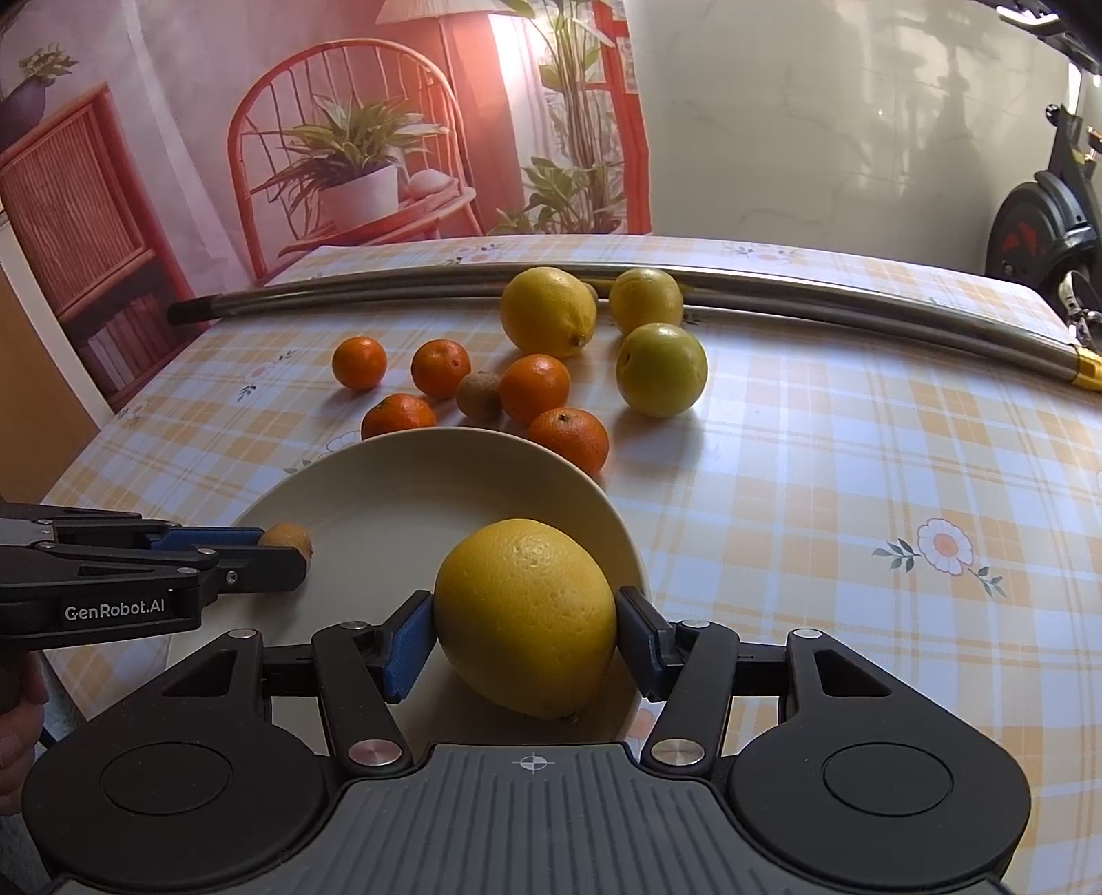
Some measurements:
Which direction, right or left, gets the large yellow citrus fruit @ column 526, row 617 over to the kiwi? left
To end up at the large yellow citrus fruit @ column 526, row 617, does the kiwi have to move farther from the camera or closer to it? closer
Quick one: the large yellow citrus fruit @ column 526, row 617 wider than 7 centimeters? no
